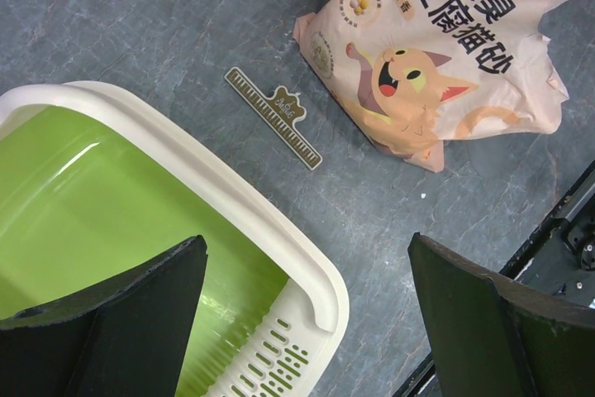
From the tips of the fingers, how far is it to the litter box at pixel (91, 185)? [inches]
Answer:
13.1
